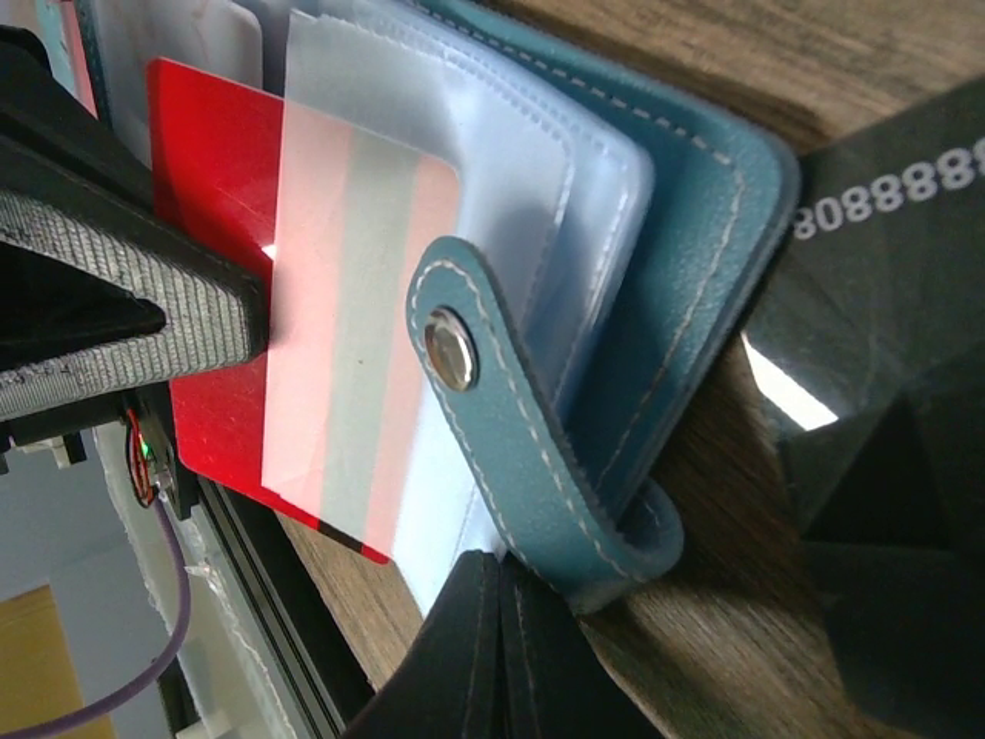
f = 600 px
> how far should the hand go to the side and up or down to be in front of the red credit card
Measure in inches. Tell me briefly.
Shift it 1.7 in to the left and 2.6 in up.
> Is the red credit card beyond where the jaws end up after a 0.5 in advance along their pointing direction?
Yes
